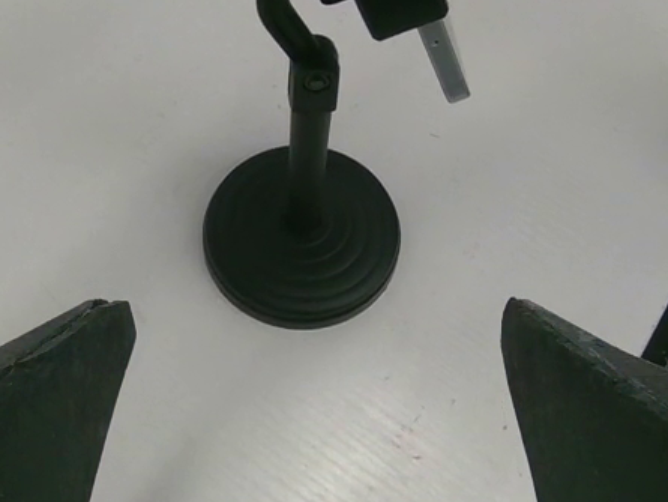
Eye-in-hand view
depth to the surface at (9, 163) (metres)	0.388
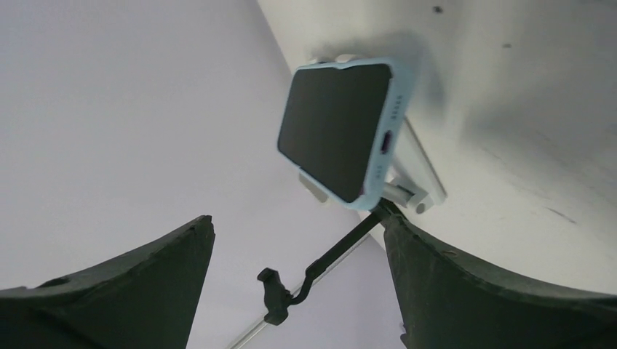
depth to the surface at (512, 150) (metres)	0.134
